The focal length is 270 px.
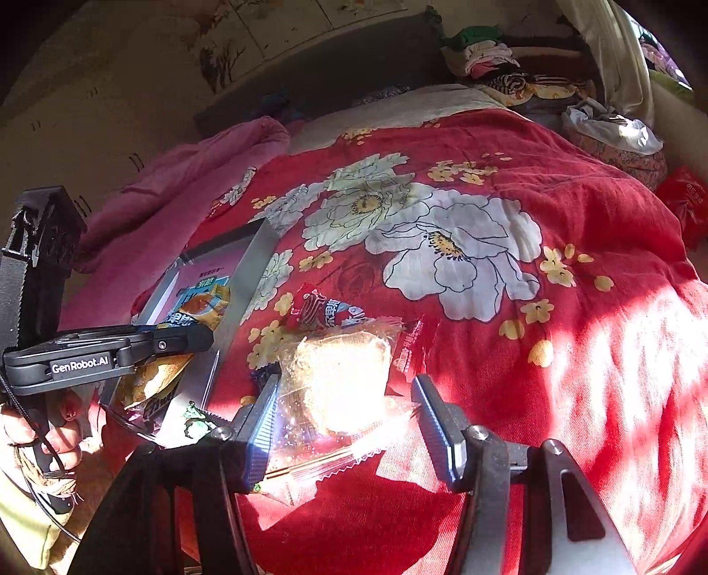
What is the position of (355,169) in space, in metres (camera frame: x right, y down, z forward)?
(0.007, -0.237, 0.417)

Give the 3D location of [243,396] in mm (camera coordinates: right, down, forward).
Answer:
(-86, 69, 196)

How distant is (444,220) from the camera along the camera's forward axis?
8.28 inches

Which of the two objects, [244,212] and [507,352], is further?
[244,212]

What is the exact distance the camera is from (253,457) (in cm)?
6.9

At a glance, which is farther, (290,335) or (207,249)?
(207,249)

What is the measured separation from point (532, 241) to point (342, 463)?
0.653ft

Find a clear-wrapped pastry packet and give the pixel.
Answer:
(341, 381)

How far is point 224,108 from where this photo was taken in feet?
5.516

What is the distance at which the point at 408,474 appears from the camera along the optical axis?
115 mm

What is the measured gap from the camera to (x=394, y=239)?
21.8cm

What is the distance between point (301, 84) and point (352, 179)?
1.895 metres

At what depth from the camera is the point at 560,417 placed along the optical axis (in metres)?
0.096

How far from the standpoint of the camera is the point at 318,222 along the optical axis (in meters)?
0.326

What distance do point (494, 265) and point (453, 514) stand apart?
6.38 inches

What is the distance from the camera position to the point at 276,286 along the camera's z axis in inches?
10.56

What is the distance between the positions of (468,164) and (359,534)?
0.384m

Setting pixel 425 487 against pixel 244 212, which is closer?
pixel 425 487
